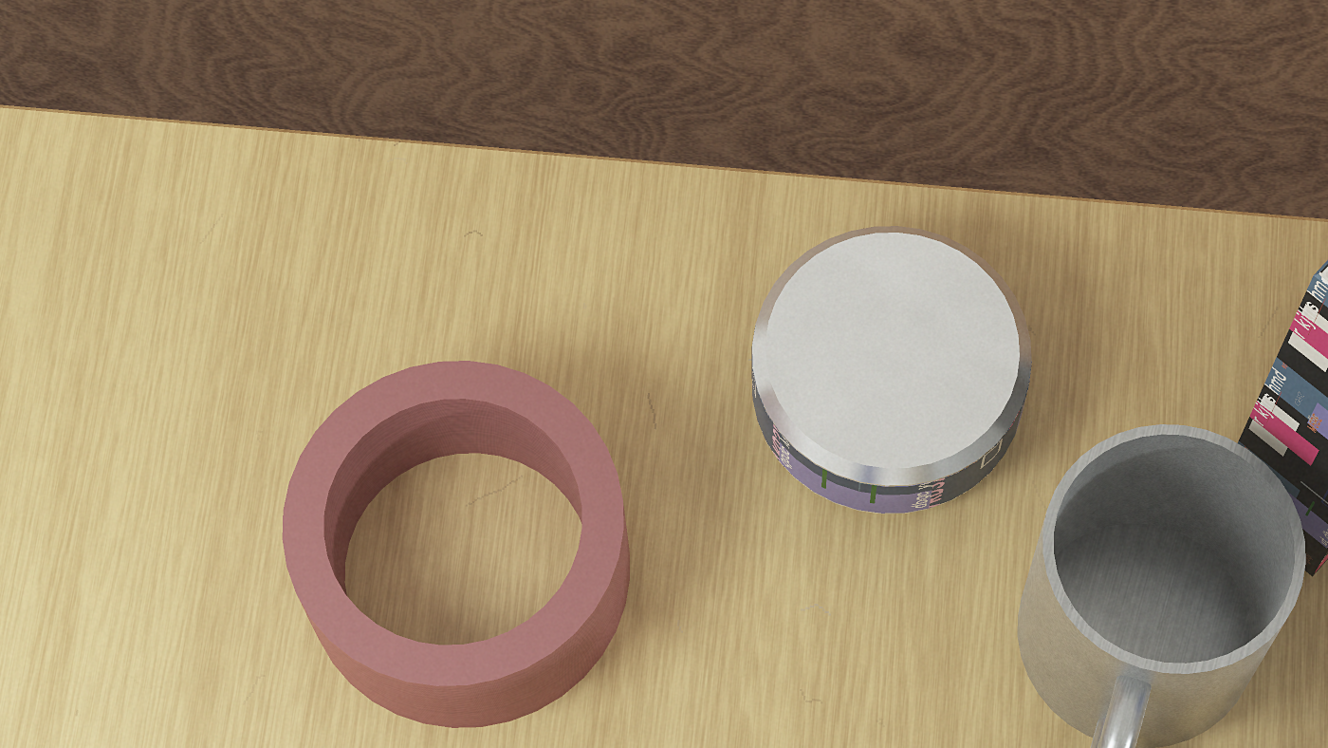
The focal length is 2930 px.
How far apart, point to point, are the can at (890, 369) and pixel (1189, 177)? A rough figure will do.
around 54 cm
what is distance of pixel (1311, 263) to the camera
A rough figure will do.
around 93 cm
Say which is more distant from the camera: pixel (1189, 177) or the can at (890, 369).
pixel (1189, 177)
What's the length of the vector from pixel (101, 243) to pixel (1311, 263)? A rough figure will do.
around 39 cm
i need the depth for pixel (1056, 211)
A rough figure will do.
around 94 cm
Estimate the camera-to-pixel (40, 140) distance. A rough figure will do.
around 96 cm
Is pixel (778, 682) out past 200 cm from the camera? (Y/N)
N
